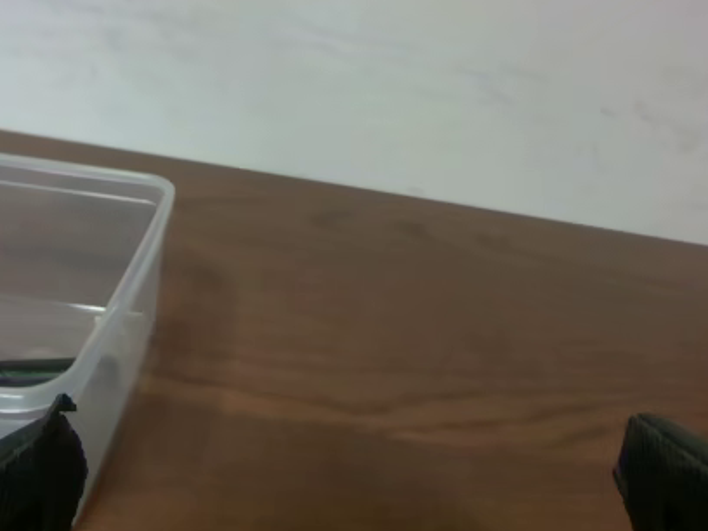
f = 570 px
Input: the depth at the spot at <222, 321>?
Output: ~39.2 centimetres.
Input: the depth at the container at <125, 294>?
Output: ~24.3 centimetres.
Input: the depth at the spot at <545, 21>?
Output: ~53.3 centimetres.
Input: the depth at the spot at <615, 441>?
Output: ~36.0 centimetres.
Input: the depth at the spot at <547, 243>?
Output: ~59.4 centimetres.
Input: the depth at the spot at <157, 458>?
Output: ~28.9 centimetres.
